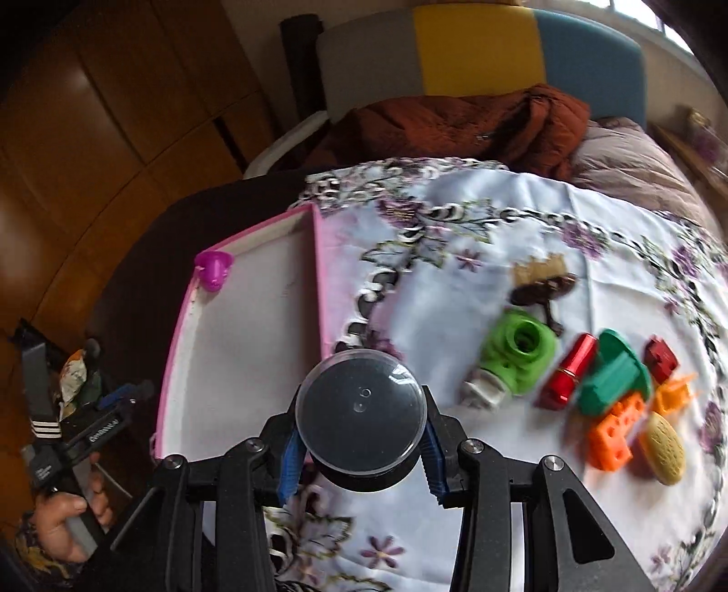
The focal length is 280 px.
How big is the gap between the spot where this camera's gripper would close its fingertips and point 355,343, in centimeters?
12.3

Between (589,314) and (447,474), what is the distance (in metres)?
0.234

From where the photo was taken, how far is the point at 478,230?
0.277 meters

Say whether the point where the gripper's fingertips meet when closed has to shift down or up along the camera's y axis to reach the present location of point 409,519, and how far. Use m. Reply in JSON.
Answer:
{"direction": "down", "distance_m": 0.100}

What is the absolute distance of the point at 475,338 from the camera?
0.218m

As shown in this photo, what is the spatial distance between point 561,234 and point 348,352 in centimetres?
30.1

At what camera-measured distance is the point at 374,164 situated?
1.282 ft

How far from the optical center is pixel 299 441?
0.297 feet

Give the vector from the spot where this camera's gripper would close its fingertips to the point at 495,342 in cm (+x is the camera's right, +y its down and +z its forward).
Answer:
(9.1, -2.0, 4.9)

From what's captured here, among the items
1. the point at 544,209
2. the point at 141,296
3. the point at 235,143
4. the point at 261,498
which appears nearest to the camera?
the point at 261,498

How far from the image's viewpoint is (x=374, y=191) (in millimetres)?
368

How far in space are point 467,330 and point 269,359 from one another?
18.2 cm

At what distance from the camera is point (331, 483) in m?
0.179

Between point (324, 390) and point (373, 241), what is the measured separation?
9.61 inches

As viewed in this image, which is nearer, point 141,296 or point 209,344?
point 209,344

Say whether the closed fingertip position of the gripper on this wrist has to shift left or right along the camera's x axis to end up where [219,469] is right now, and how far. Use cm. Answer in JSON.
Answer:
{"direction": "left", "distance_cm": 4.2}

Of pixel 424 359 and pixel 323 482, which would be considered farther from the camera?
pixel 424 359

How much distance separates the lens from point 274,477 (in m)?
0.069

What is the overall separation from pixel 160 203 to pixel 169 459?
3.683 feet

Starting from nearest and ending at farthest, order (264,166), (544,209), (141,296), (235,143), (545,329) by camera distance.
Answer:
(545,329) < (544,209) < (141,296) < (264,166) < (235,143)

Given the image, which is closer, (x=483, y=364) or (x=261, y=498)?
(x=261, y=498)

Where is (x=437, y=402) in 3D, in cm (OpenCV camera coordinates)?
(5.6, 6.2, 19.6)

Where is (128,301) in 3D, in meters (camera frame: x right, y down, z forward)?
(-0.510, -0.037, 0.451)

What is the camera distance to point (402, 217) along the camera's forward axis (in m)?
0.326

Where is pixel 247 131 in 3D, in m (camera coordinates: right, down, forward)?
(-0.544, -0.888, 1.028)

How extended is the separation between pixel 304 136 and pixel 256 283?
724 millimetres

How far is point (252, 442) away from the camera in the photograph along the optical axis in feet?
0.255
